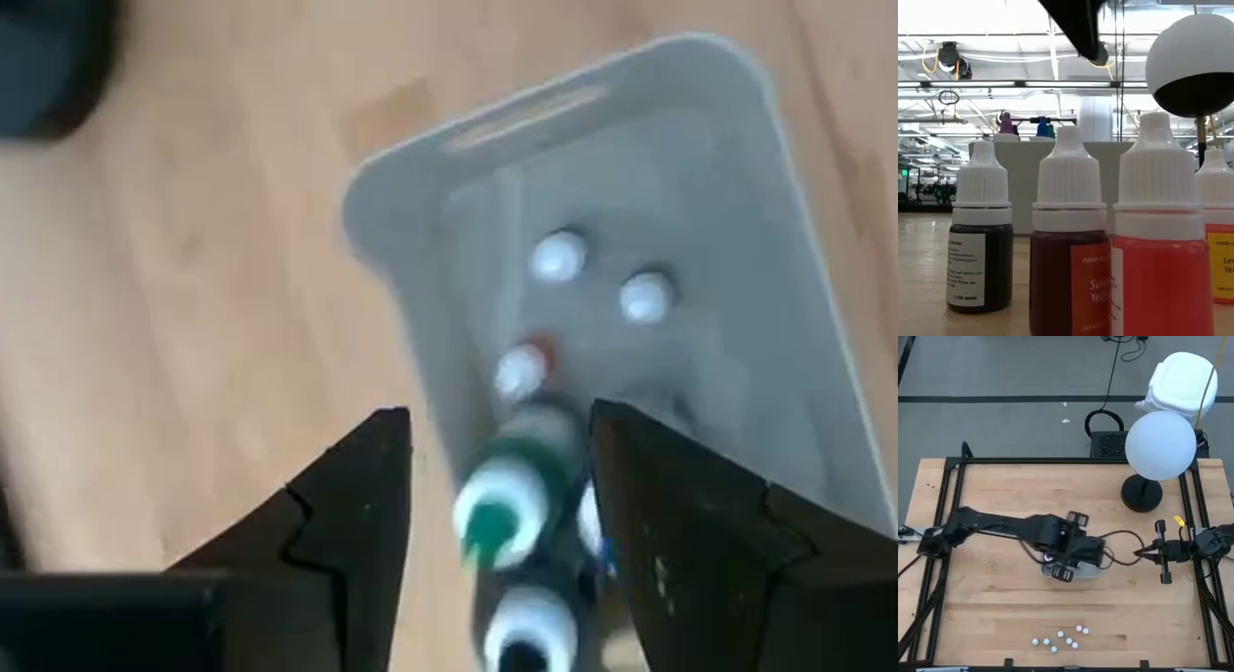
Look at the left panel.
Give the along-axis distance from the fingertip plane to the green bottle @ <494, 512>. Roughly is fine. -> Approx. 3 inches.
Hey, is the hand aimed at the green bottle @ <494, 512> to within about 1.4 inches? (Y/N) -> N
